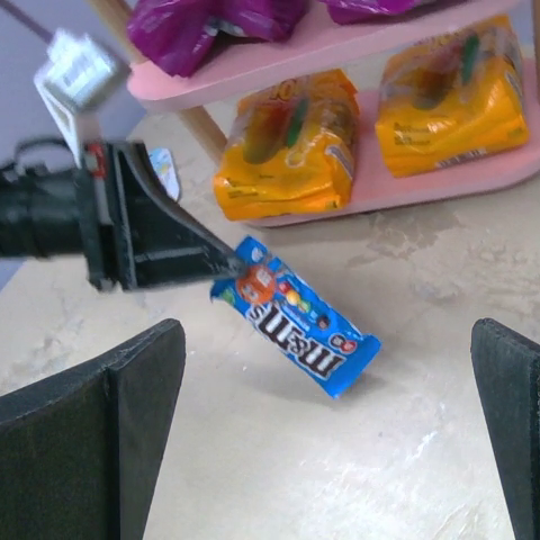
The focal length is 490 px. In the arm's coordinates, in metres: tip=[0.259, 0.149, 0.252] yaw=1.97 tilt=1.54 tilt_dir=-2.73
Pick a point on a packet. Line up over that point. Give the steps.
Packet: pixel (293, 317)
Spot straight below the gripper: (474, 497)
Gap right in the image ≈ -0.102 m
Gap up in the image ≈ 0.121 m
Image right, in the arm's axes = (cos(yaw), sin(yaw)) = (cos(1.97), sin(1.97)) = (-0.389, 0.921)
Image up, in the arm's axes = (-sin(yaw), cos(yaw)) = (-0.921, -0.389)
Move = gap right × image right + gap up × image up = -0.102 × (-0.389, 0.921) + 0.121 × (-0.921, -0.389) = (-0.072, -0.141) m
Target = tip + move = (0.259, 0.149) + (-0.072, -0.141) = (0.187, 0.008) m
Distance to move = √((-0.072)² + (-0.141)²) = 0.158 m
Lined up before the move (within 0.02 m)? 0.158 ≥ 0.02, so no
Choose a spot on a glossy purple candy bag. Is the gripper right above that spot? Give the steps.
Glossy purple candy bag: pixel (173, 27)
Spot straight below the gripper: (474, 497)
Gap right in the image ≈ -0.129 m
Gap up in the image ≈ 0.291 m
Image right, in the arm's axes = (cos(yaw), sin(yaw)) = (cos(1.97), sin(1.97)) = (-0.389, 0.921)
Image up, in the arm's axes = (-sin(yaw), cos(yaw)) = (-0.921, -0.389)
Move = gap right × image right + gap up × image up = -0.129 × (-0.389, 0.921) + 0.291 × (-0.921, -0.389) = (-0.218, -0.232) m
Target = tip + move = (0.259, 0.149) + (-0.218, -0.232) = (0.041, -0.083) m
Distance to move = √((-0.218)² + (-0.232)²) = 0.318 m
Lined up (within 0.02 m)? 0.318 ≥ 0.02, so no
